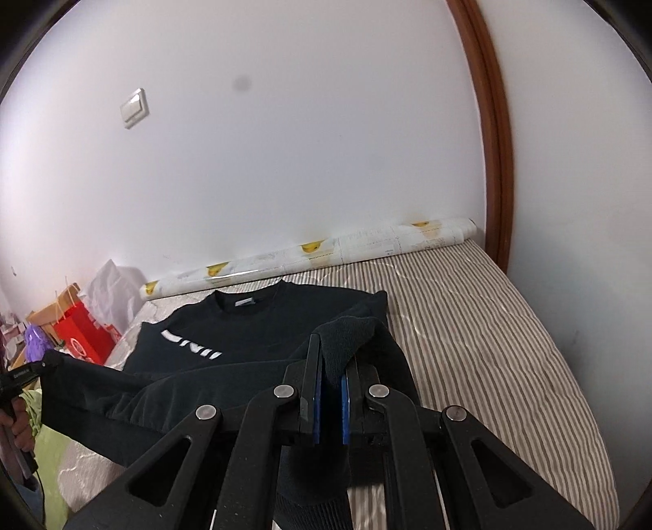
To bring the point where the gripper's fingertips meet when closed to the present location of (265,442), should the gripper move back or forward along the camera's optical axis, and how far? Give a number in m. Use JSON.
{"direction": "back", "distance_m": 0.075}

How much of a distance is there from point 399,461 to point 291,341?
33.1 centimetres

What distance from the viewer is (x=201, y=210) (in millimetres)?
545

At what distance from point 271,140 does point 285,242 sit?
236 millimetres

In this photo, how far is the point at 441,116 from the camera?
42.1cm

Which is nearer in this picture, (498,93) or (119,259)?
(498,93)

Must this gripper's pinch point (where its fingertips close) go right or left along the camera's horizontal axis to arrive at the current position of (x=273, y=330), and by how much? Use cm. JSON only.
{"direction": "left", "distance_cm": 9.0}

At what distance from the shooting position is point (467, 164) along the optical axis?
0.467 m

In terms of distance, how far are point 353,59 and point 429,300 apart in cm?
49.3

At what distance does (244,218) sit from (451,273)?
463 millimetres

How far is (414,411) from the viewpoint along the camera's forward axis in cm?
6.6

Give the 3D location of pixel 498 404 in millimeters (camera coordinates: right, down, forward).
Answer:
(197, 151, 213)

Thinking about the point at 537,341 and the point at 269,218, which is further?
the point at 269,218

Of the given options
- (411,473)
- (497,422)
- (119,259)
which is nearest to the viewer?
(411,473)

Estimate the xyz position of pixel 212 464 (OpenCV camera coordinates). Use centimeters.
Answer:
(-3.2, 5.3, 4.9)

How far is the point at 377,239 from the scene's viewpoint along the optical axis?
529mm

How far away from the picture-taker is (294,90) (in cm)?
41.1

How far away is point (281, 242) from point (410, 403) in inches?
21.25

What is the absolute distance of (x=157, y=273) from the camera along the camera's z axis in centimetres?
63.8

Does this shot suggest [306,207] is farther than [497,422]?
Yes

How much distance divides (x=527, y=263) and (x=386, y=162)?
39.4cm

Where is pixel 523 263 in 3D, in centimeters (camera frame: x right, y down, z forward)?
(45.4, -2.3, 45.7)

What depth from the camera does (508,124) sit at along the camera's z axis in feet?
1.184

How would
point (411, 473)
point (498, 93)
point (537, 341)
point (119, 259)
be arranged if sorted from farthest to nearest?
point (119, 259) > point (498, 93) > point (537, 341) > point (411, 473)

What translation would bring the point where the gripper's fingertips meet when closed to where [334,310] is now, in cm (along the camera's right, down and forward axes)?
(0.9, 2.3, 27.3)

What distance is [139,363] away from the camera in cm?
36.5

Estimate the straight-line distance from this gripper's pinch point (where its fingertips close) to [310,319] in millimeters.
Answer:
271
